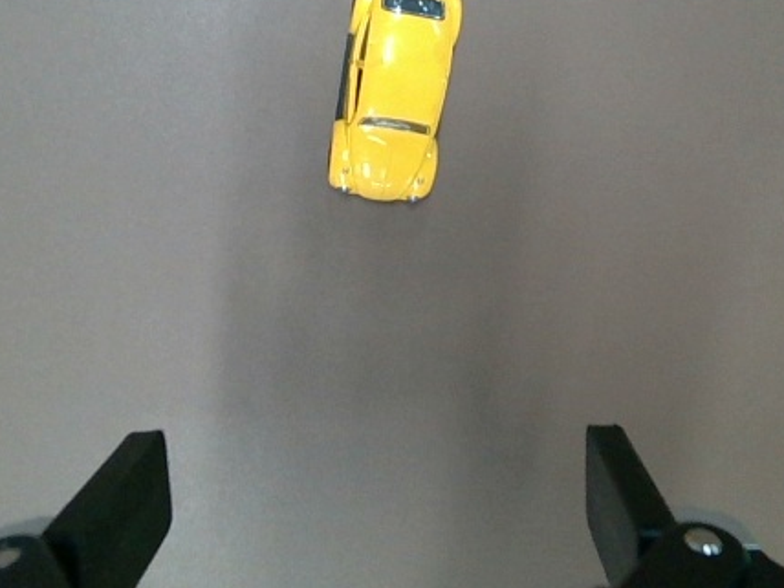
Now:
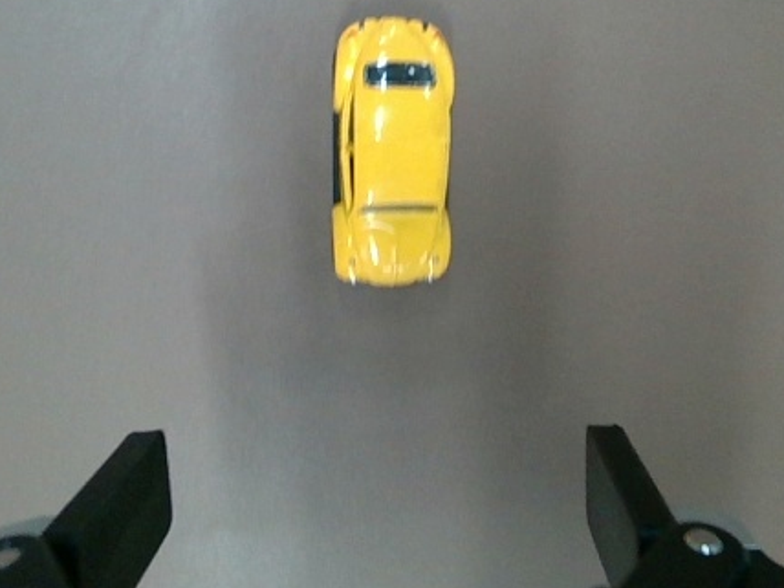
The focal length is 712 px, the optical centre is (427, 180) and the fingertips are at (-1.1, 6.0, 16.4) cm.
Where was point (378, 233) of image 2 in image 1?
[372, 145]
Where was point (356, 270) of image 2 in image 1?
[347, 179]
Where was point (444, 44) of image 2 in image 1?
out of view
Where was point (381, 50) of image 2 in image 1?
out of view
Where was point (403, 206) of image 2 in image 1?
[399, 123]
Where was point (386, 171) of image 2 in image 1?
[388, 89]
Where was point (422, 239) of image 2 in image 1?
[411, 158]
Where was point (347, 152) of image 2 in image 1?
[356, 68]
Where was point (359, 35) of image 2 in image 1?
out of view
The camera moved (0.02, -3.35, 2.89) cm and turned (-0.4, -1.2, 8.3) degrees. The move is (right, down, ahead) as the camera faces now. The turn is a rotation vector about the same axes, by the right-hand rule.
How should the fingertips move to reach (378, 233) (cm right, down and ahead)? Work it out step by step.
Same point in image 1: (372, 145)
Lens distortion: small
Without the rotation = (372, 145) rotated by (0.4, 1.2, -8.3) degrees = (382, 147)
Disparity in y = 147 - 233 = -86 px
Pixels from centre = 147 - 180 = -33 px
Depth = (focal length * move down - pixels from centre * move ahead) / disparity = (712 * (-3.35) - (-33) * 2.89) / (-86) = (-2385.2 - (-95.37)) / (-86) = -2289.83 / (-86) = 26.6 cm
Right of the camera = (x - centre x) * depth / focal length = (378 - 427) * 26.6 / 712 = -1.8 cm
Down from the camera = (y - centre y) * depth / focal length = (233 - 180) * 26.6 / 712 = 2.0 cm
Offset = (right, down, depth) - fingertips = (-1.8, 2.0, 26.6) - (-1.1, 6.0, 16.4) = (-0.7, -4.0, 10.2) cm
If I closed now, would that point be between the fingertips? no
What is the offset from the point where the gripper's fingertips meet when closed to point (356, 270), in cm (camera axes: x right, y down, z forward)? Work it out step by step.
Same point in image 1: (347, 179)
Lens distortion: small
Without the rotation = (347, 179) rotated by (0.4, 1.2, -8.3) degrees = (362, 185)
Disparity in y = 185 - 270 = -85 px
Pixels from centre = 185 - 180 = 5 px
Depth = (focal length * move down - pixels from centre * move ahead) / disparity = (712 * (-3.35) - 5 * 2.89) / (-85) = (-2385.2 - 14.45) / (-85) = -2399.65 / (-85) = 28.2 cm
Right of the camera = (x - centre x) * depth / focal length = (356 - 427) * 28.2 / 712 = -2.8 cm
Down from the camera = (y - centre y) * depth / focal length = (270 - 180) * 28.2 / 712 = 3.6 cm
Offset = (right, down, depth) - fingertips = (-2.8, 3.6, 28.2) - (-1.1, 6.0, 16.4) = (-1.7, -2.4, 11.8) cm
If I closed now, would that point be between the fingertips? no
